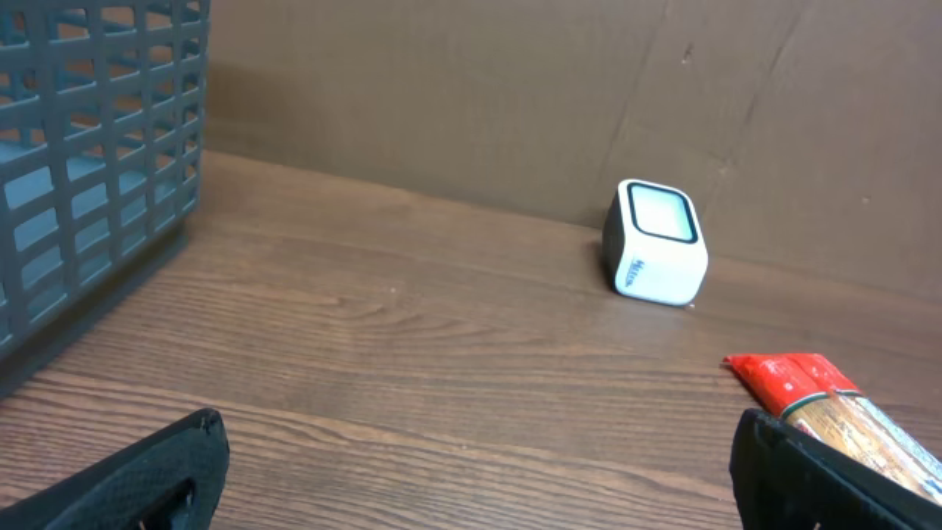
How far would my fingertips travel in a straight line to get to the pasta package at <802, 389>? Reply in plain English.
Straight-line range from the fingertips to the pasta package at <802, 389>: 37.6 cm.

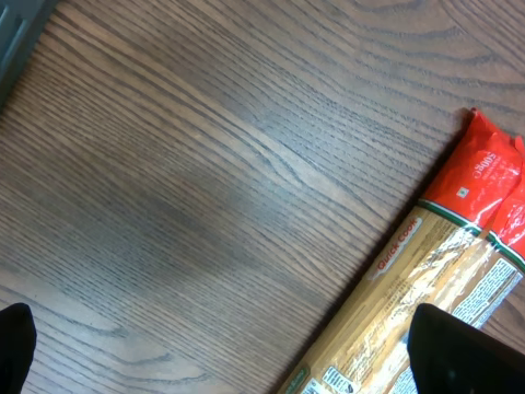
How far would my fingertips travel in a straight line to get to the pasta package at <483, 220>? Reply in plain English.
Straight-line range from the fingertips to the pasta package at <483, 220>: 20.7 cm.

